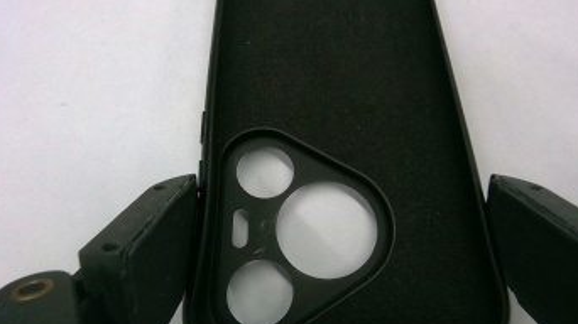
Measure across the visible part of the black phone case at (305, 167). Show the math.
Actual span ≈ 7.4 cm
Opposite edges: (201, 167), (474, 167)
Span in the image = 474 - 201 = 273 px
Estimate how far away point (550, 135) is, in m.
0.118
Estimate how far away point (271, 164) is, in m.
0.102
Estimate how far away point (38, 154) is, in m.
0.124
